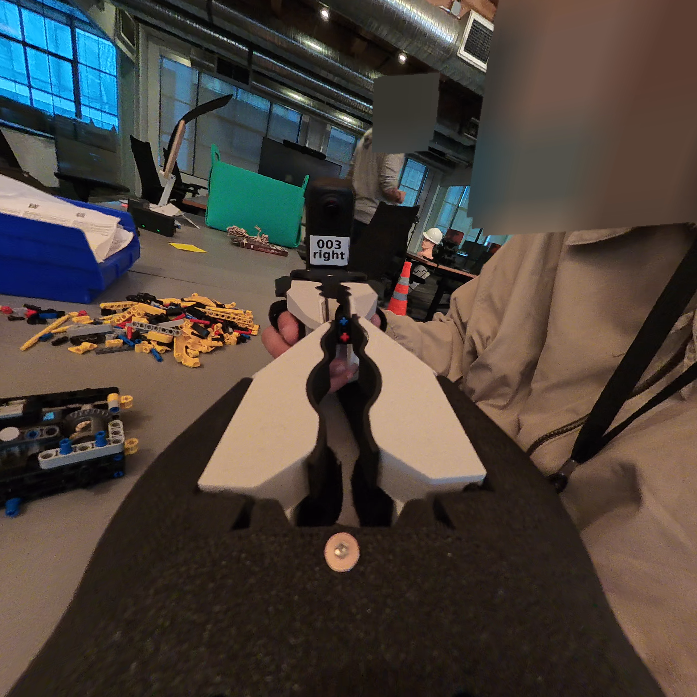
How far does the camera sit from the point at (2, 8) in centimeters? 406.2 centimeters
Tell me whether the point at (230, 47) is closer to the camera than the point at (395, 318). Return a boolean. False
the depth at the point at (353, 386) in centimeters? 36.1 centimeters
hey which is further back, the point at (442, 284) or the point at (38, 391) The point at (442, 284)
